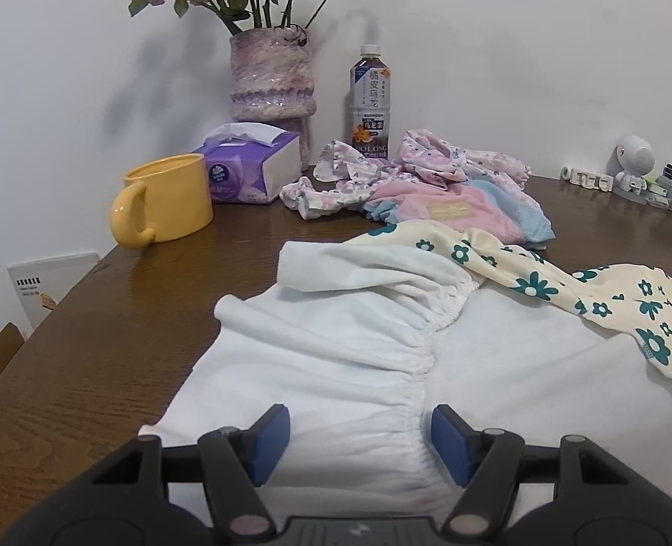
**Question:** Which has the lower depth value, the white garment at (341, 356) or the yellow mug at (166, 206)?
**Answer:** the white garment

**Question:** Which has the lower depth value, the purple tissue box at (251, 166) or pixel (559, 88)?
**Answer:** the purple tissue box at (251, 166)

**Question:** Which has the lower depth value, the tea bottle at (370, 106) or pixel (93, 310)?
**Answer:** pixel (93, 310)

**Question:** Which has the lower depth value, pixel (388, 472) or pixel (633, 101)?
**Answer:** pixel (388, 472)

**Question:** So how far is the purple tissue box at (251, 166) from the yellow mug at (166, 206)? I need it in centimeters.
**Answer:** 11 centimetres

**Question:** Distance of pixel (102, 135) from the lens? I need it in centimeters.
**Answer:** 64 centimetres

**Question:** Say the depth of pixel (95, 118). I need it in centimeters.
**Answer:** 62 centimetres

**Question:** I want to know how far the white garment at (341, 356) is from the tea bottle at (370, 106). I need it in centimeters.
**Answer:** 47 centimetres

